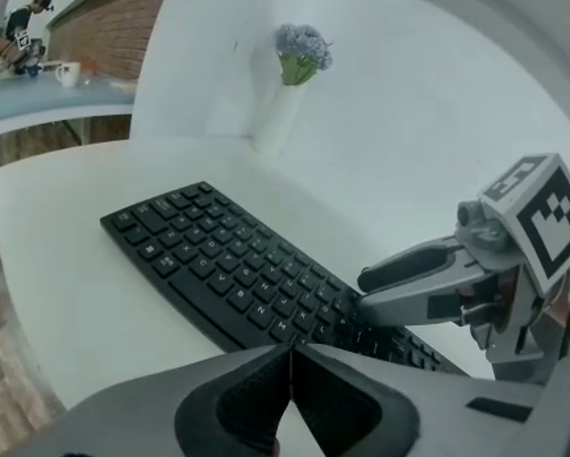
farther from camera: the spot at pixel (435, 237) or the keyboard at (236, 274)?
the spot at pixel (435, 237)
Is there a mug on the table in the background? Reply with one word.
Yes
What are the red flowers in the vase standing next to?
The flowers are bluish, by a white wall.
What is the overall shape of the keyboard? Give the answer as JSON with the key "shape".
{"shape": "rectangular"}
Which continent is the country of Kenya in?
Kenya is in Africa.
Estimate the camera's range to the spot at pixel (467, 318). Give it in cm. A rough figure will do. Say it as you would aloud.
ten centimetres
